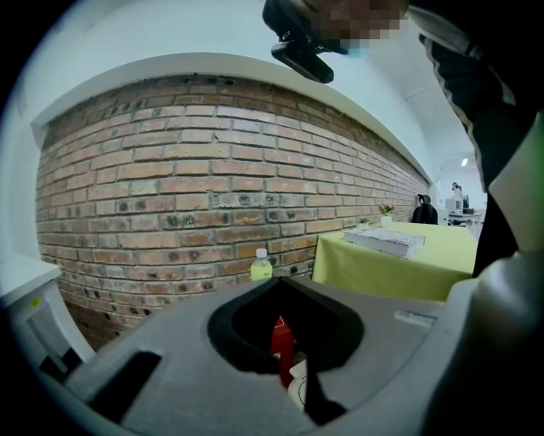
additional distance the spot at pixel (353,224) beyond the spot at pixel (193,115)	11.8 inches
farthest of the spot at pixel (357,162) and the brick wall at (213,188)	The spot at pixel (357,162)
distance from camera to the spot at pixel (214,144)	15.3 inches
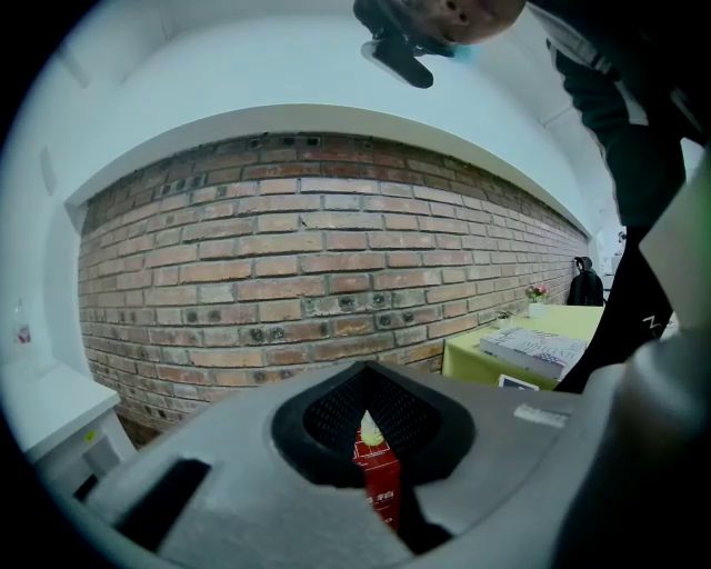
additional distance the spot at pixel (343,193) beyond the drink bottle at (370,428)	5.1 inches
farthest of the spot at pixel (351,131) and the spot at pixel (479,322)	The spot at pixel (479,322)
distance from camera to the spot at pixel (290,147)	16.5 inches
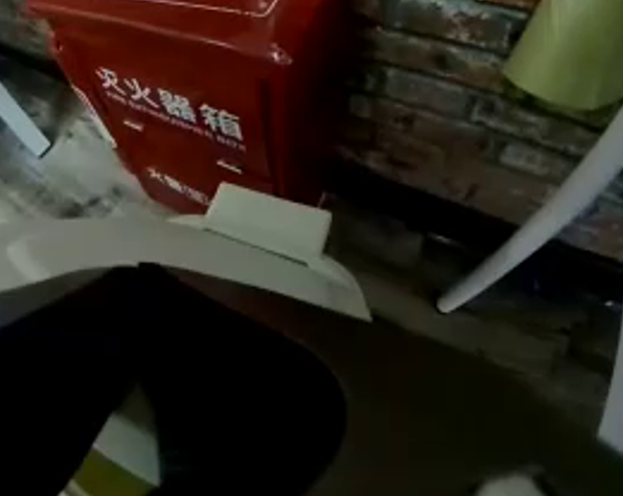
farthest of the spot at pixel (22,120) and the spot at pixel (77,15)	The spot at pixel (22,120)
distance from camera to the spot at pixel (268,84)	10.1 inches
